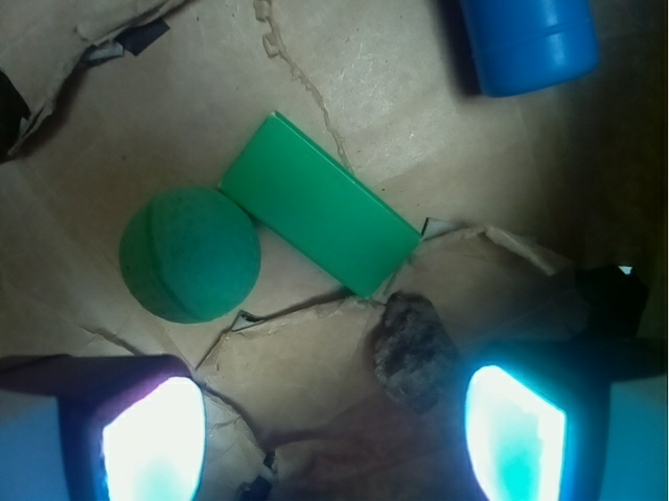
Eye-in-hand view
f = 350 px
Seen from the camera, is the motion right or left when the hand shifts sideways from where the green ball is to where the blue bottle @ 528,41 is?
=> right
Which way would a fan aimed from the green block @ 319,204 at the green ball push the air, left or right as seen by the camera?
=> left
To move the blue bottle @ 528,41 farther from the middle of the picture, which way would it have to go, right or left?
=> right
